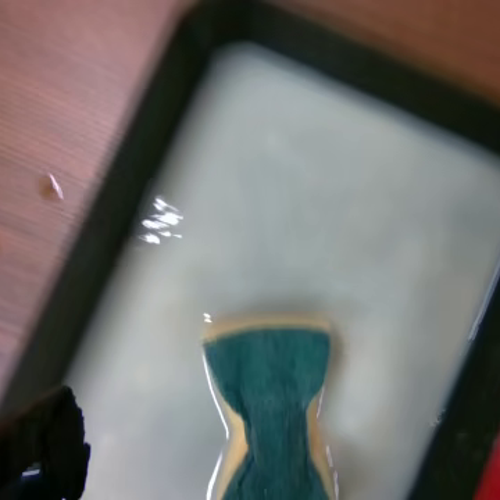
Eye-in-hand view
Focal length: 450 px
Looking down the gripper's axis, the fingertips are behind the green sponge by 3 inches.
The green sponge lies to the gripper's left.
